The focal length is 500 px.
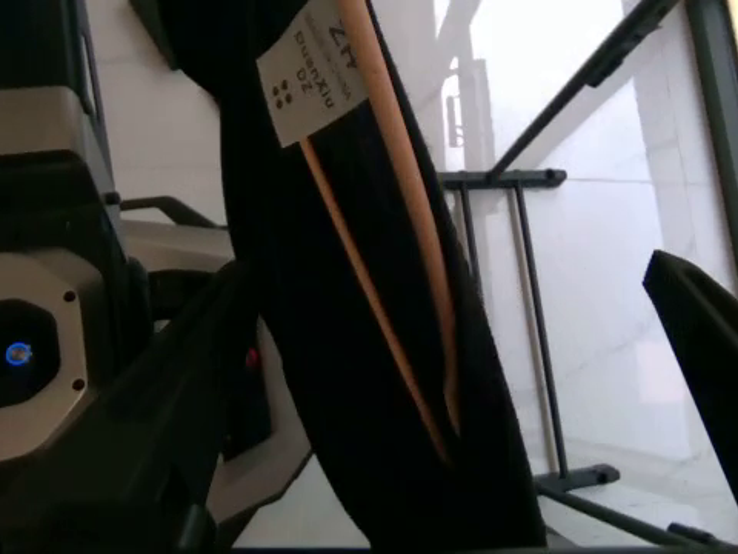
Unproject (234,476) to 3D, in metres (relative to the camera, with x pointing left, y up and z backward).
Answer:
(0.190, -0.285, -0.724)

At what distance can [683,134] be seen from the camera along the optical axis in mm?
934

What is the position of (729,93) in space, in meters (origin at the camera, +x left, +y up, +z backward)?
(-0.717, 0.366, -0.908)

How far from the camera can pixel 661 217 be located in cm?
90.7

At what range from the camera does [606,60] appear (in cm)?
57.7

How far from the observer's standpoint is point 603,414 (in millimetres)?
852

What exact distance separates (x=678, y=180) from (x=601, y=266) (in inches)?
9.60

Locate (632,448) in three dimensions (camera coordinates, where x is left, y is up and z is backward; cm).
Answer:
(-47.5, -30.9, -84.1)

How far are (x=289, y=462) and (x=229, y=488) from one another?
0.301ft

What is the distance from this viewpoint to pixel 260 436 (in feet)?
2.391

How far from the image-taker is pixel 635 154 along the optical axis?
3.054ft

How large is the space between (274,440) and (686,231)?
0.837 meters

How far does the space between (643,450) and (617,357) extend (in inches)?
6.67

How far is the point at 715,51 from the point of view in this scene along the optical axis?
0.927 metres

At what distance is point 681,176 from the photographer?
0.921 metres

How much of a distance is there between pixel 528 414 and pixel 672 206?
0.494 metres

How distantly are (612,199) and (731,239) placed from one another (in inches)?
9.73

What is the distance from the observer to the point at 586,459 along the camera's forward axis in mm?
849
